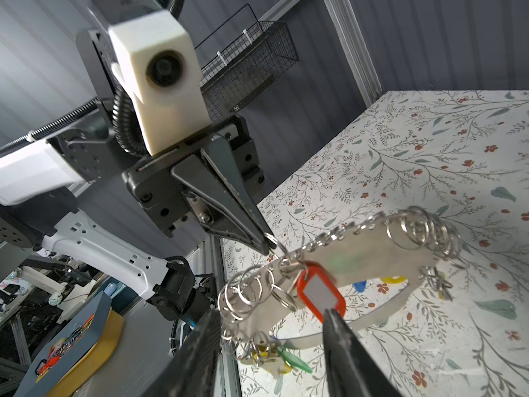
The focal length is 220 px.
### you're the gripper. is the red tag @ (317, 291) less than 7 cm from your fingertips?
yes

